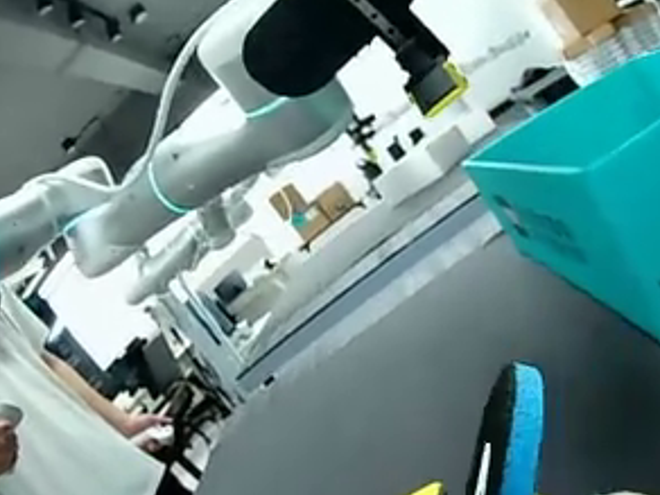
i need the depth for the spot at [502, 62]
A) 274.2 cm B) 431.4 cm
B) 431.4 cm

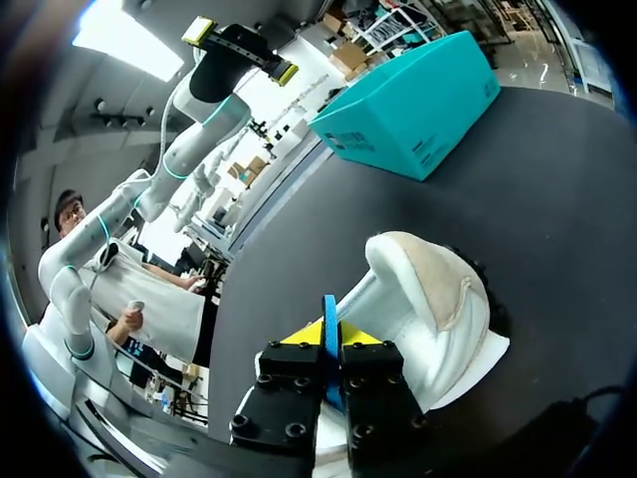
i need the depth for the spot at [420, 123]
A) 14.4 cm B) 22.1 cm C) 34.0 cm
B) 22.1 cm

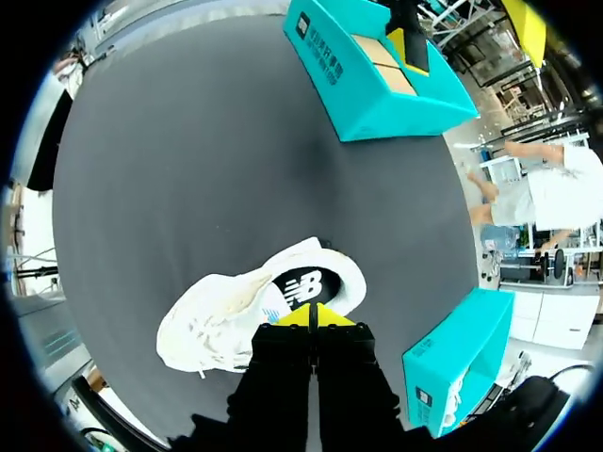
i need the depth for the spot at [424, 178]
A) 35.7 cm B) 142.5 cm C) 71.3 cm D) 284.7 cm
A) 35.7 cm

